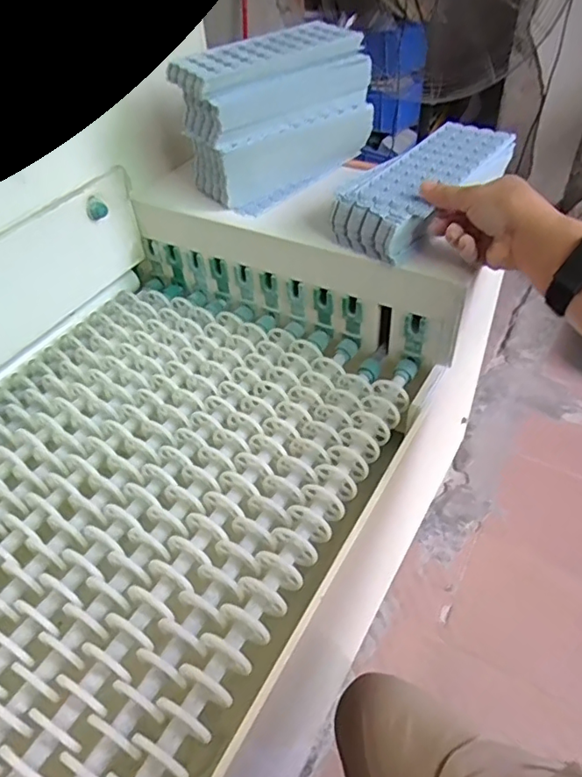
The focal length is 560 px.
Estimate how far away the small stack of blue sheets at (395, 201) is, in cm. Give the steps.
Endpoints: (347, 248), (484, 128)
Real size ≈ 18.9 cm
Size in the image = √((484 - 347)² + (248 - 128)²) = 182 px
Depth = focal length · real size / size in the image = 560 · 18.9 / 182 = 58.2 cm
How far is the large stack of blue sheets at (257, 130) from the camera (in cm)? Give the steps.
Endpoints: (184, 130), (371, 79)
Real size ≈ 21.9 cm
Size in the image = √((371 - 184)² + (130 - 79)²) = 194 px
Depth = focal length · real size / size in the image = 560 · 21.9 / 194 = 63.2 cm
